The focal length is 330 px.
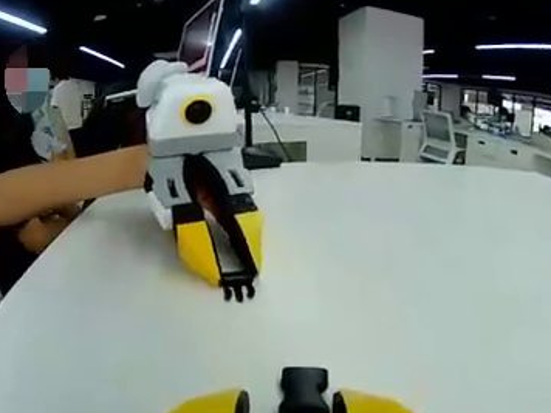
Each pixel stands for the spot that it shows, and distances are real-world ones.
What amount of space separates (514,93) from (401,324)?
616.4 centimetres

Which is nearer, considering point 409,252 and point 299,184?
point 409,252

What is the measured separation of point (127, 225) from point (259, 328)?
23.3cm

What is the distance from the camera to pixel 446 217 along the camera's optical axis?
349 millimetres

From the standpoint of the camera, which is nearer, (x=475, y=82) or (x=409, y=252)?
(x=409, y=252)

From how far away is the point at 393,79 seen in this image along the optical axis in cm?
442.8

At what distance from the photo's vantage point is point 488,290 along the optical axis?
0.20 m

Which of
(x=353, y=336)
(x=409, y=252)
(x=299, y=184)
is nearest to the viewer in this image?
(x=353, y=336)

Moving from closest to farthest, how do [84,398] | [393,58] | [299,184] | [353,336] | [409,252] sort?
[84,398] → [353,336] → [409,252] → [299,184] → [393,58]

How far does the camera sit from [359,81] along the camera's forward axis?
4.55 m

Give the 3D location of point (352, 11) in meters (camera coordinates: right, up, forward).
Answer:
(1.169, 3.227, 4.518)

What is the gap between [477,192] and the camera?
477 millimetres

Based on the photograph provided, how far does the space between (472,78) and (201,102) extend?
6.18 m

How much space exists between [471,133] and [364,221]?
10.012 feet

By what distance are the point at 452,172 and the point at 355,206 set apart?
0.40m

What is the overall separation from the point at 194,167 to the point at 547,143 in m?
3.63

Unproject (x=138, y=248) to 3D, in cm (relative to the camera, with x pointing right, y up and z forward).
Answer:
(-12.6, -3.5, 27.9)

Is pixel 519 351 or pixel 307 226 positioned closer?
pixel 519 351

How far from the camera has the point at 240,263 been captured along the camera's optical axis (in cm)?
24.2

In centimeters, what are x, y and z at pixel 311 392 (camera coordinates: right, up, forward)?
(1.4, -7.5, 11.6)

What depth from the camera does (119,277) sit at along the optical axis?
227 millimetres

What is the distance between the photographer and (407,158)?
3.79 m

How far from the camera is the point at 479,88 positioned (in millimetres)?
4740
